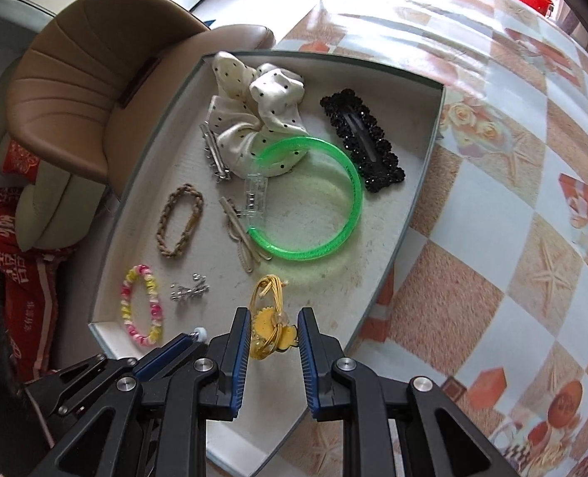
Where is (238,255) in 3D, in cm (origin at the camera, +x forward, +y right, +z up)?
(17.6, -3.9, -1.2)

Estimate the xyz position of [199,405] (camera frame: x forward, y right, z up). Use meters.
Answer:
(0.058, -0.026, -0.047)

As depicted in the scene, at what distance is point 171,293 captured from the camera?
19.1 cm

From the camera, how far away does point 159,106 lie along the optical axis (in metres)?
0.435

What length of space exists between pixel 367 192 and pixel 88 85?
0.809 metres

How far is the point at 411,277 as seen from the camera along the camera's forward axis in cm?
14.3

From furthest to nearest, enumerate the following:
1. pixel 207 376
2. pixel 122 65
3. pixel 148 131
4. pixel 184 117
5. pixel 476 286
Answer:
pixel 122 65 → pixel 148 131 → pixel 184 117 → pixel 476 286 → pixel 207 376

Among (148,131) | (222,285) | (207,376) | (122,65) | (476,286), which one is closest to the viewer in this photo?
(207,376)

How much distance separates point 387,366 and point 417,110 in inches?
6.62

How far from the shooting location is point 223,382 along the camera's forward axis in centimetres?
6.9

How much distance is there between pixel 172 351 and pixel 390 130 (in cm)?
21.0

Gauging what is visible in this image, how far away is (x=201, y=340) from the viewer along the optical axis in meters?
0.171

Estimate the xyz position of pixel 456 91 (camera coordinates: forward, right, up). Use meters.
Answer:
(0.147, 0.129, 0.116)

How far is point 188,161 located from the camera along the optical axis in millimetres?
207

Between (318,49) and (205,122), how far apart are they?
0.125 m

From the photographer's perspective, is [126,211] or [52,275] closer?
[126,211]

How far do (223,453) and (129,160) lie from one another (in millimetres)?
531

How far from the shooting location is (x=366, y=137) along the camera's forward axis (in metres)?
0.155

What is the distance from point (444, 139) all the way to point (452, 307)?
0.112m

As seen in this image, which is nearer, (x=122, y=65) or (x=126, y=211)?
(x=126, y=211)

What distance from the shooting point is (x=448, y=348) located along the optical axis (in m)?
0.127

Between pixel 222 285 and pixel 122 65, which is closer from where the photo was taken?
pixel 222 285

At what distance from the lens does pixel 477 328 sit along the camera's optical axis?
12.3 cm
